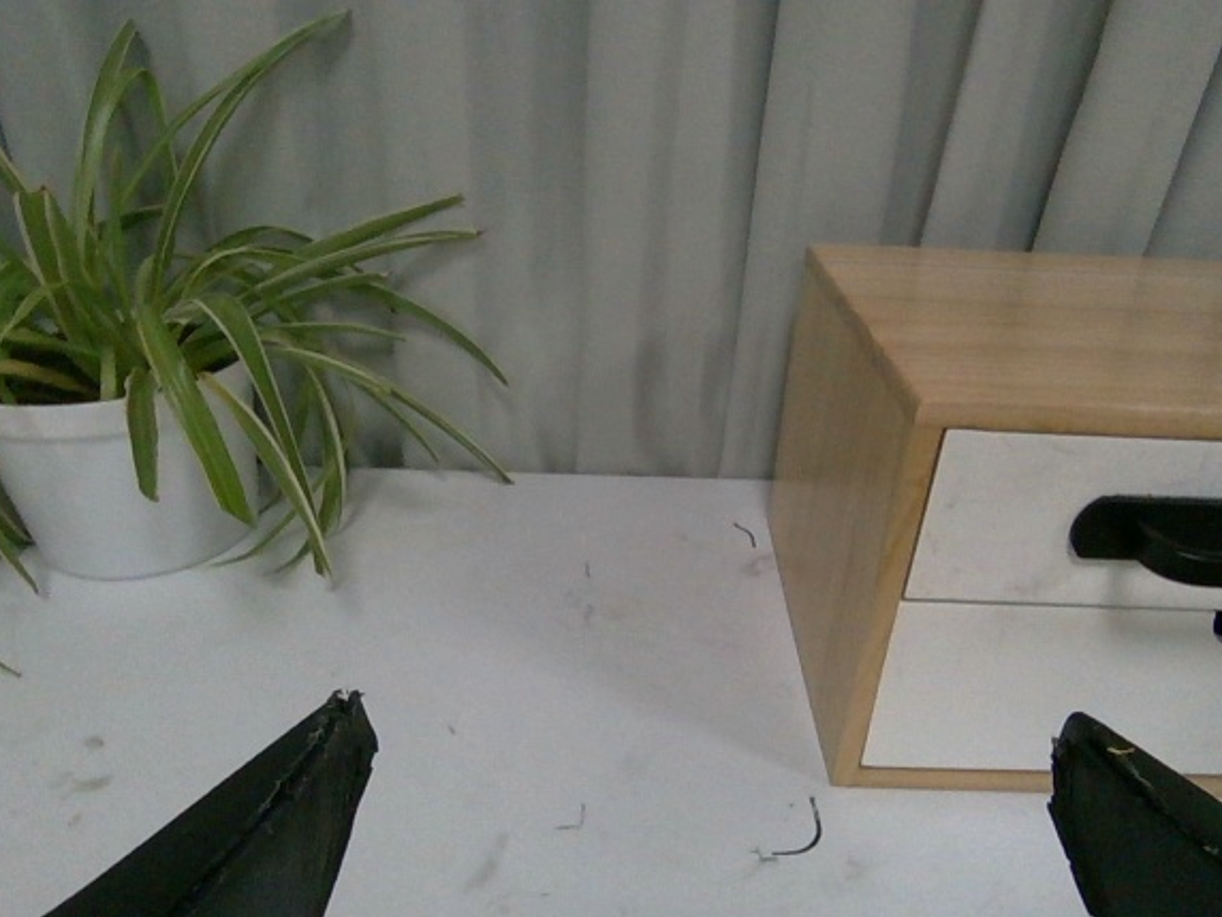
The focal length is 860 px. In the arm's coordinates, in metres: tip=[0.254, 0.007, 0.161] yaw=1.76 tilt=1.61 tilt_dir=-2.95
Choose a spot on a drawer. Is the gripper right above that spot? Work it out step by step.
Drawer: at (1009, 492)
Where the gripper would land: below the image
Error right in the image ≈ 0.148 m
Error up in the image ≈ 0.225 m
Image right, in the arm's axes = (cos(yaw), sin(yaw)) = (cos(1.76), sin(1.76)) = (-0.188, 0.982)
Image up, in the arm's axes = (-sin(yaw), cos(yaw)) = (-0.982, -0.188)
Move = error right · image right + error up · image up = 0.148 · (-0.188, 0.982) + 0.225 · (-0.982, -0.188) = (-0.249, 0.103) m
Goal = tip + move = (0.254, 0.007) + (-0.249, 0.103) = (0.005, 0.110) m
Length of the move = √((-0.249)² + 0.103²) = 0.269 m
Lined up (within 0.02 m)? 0.269 ≥ 0.02, so no
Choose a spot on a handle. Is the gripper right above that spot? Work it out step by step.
Handle: at (1212, 544)
Where the gripper would land: below the image
Error right in the image ≈ 0.224 m
Error up in the image ≈ 0.209 m
Image right, in the arm's axes = (cos(yaw), sin(yaw)) = (cos(1.76), sin(1.76)) = (-0.188, 0.982)
Image up, in the arm's axes = (-sin(yaw), cos(yaw)) = (-0.982, -0.188)
Move = error right · image right + error up · image up = 0.224 · (-0.188, 0.982) + 0.209 · (-0.982, -0.188) = (-0.247, 0.181) m
Goal = tip + move = (0.254, 0.007) + (-0.247, 0.181) = (0.007, 0.188) m
Length of the move = √((-0.247)² + 0.181²) = 0.306 m
Lined up (within 0.02 m)? 0.306 ≥ 0.02, so no
